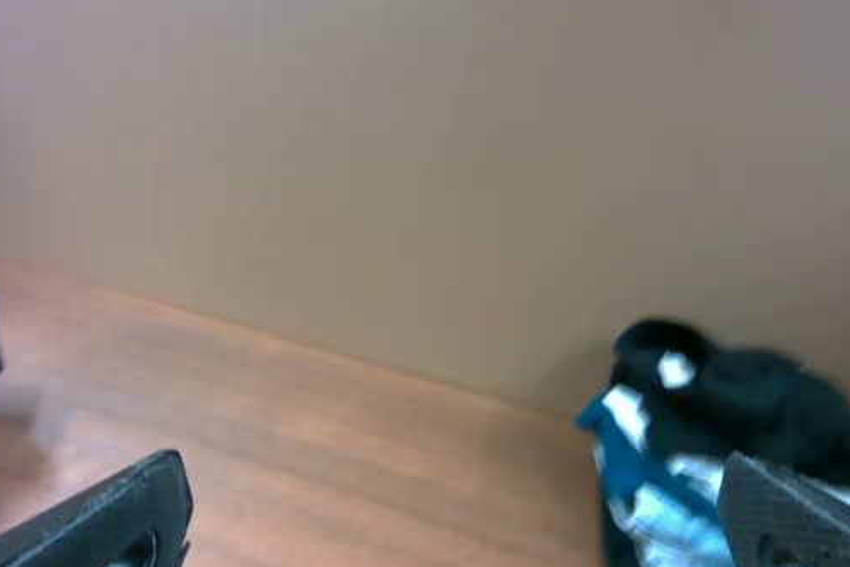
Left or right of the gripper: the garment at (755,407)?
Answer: Right.
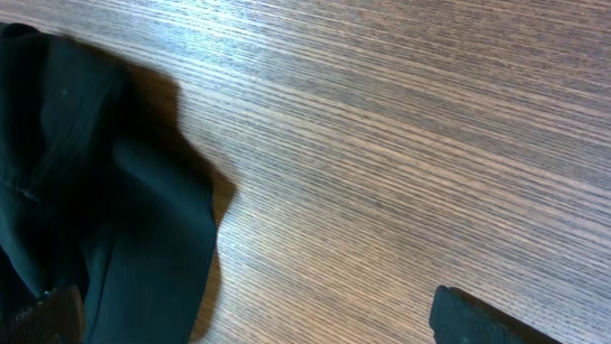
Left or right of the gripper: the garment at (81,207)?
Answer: Left.
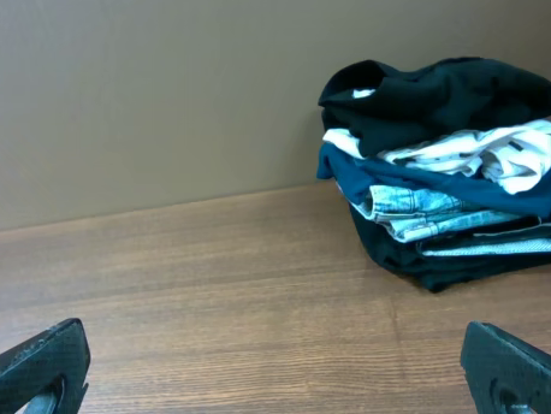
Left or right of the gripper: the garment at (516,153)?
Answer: Right.
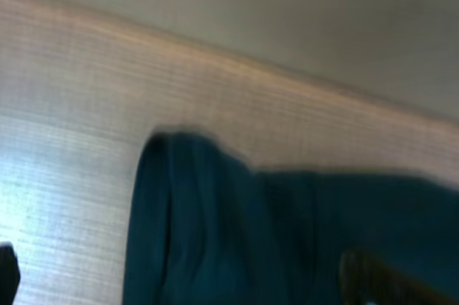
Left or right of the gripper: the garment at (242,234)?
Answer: Right.
